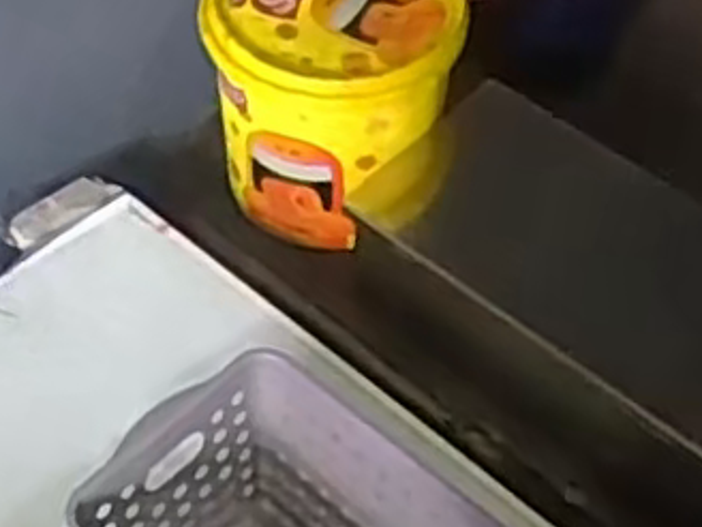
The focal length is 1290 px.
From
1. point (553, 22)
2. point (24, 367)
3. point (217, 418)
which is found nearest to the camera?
point (217, 418)

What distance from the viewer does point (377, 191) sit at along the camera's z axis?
2.810 feet

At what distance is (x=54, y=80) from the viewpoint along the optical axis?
101.9 cm

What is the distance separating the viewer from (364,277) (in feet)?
2.86

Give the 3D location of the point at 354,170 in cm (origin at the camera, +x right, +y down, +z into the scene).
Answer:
(0.2, -6.1, 84.4)

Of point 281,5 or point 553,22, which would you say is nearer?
point 281,5

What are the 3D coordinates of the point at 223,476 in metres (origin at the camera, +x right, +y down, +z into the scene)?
(-0.065, 0.108, 0.649)

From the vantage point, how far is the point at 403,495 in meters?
0.59

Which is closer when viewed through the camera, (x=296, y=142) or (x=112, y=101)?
(x=296, y=142)

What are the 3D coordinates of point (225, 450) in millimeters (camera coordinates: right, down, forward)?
(-62, 93, 640)

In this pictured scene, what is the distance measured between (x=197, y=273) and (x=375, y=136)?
143 mm

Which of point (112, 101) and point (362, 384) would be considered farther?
point (112, 101)

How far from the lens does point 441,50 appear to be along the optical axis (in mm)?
800

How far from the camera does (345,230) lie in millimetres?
880

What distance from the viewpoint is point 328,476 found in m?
0.63

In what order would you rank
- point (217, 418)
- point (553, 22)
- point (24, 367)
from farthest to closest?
point (553, 22) > point (24, 367) > point (217, 418)

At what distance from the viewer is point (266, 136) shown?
2.738 feet

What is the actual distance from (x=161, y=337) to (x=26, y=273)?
0.320 feet

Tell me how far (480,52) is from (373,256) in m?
0.20

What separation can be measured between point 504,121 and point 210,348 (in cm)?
24.5

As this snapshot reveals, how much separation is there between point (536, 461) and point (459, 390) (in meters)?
0.07

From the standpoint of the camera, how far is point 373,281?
0.87 m

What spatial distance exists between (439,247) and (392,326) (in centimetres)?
8.1
